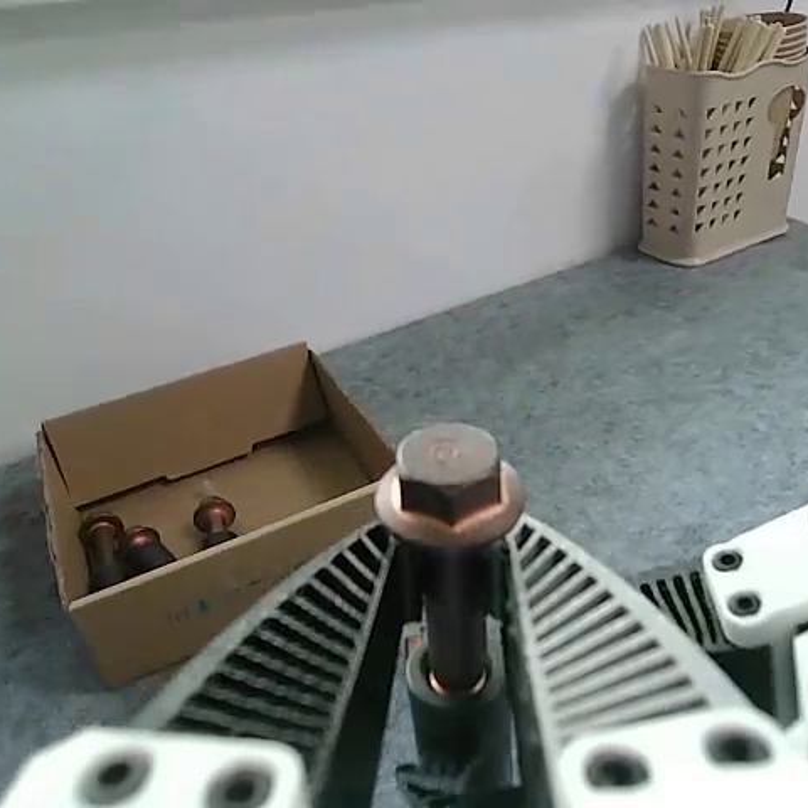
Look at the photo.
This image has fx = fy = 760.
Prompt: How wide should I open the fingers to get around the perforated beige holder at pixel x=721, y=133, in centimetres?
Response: 13 centimetres

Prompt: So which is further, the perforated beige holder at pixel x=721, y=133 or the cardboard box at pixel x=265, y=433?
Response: the perforated beige holder

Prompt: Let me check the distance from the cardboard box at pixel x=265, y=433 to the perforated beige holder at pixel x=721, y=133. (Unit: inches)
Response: 17 inches

